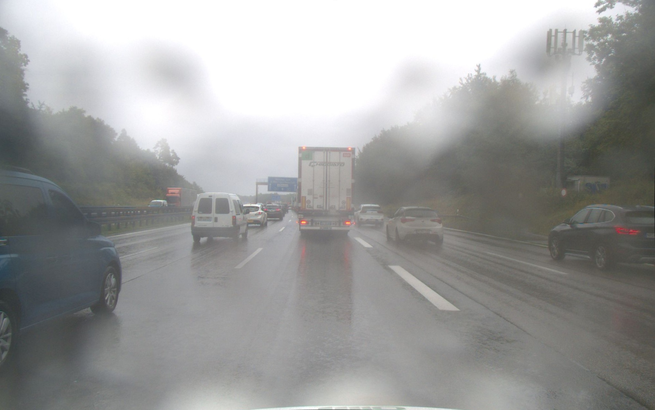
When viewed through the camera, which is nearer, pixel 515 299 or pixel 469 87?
pixel 515 299

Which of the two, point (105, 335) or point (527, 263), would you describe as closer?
point (105, 335)

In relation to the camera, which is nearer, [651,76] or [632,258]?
[632,258]

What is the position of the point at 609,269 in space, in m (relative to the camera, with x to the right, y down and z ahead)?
(6.49, 1.52, 12.90)

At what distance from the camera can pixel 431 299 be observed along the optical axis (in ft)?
29.6

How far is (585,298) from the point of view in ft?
30.1

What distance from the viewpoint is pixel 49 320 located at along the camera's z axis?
555 centimetres

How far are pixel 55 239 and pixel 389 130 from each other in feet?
64.7

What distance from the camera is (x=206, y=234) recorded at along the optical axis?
68.9 feet

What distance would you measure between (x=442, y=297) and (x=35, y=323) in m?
6.15

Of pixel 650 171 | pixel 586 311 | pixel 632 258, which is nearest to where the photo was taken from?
pixel 586 311

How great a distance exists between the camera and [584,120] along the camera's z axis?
7656 centimetres

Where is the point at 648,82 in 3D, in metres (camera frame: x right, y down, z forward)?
(15.92, -5.71, 27.83)

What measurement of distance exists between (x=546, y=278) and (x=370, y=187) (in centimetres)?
1357

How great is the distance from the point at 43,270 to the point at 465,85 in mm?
76270

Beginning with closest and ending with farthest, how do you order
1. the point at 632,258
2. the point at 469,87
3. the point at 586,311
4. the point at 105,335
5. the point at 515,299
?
the point at 105,335, the point at 586,311, the point at 515,299, the point at 632,258, the point at 469,87

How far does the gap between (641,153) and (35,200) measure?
38202mm

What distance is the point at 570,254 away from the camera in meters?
15.7

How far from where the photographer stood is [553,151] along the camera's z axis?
2672 inches

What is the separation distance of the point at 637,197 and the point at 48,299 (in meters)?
30.3

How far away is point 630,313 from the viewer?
8.01 m

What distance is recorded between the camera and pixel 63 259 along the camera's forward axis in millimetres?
5959

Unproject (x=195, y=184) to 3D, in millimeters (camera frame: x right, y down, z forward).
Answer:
(-5220, -620, 20954)
